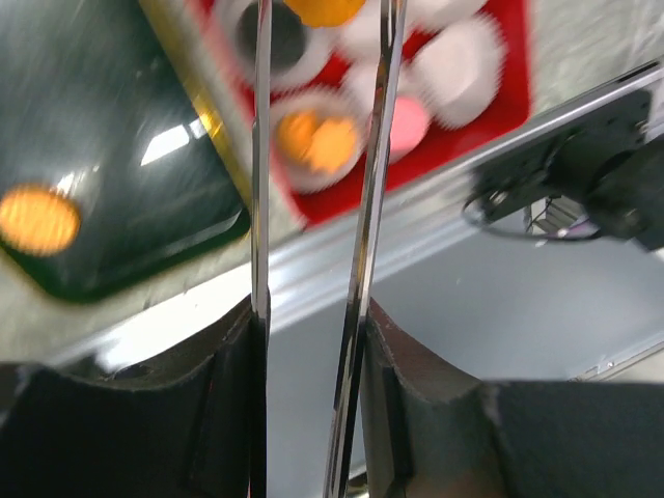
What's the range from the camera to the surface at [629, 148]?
The camera sees the surface at [629, 148] at a depth of 13.9 in.
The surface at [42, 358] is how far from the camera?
The surface at [42, 358] has a depth from the camera of 14.5 in.
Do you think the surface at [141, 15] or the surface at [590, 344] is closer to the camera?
Out of the surface at [141, 15] and the surface at [590, 344], closest to the camera is the surface at [141, 15].
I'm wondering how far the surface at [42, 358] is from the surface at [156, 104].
distance from the surface at [156, 104] to the surface at [42, 358] is roughly 10.3 in
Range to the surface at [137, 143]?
The image puts the surface at [137, 143] at a depth of 11.5 in.
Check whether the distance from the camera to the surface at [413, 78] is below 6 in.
no
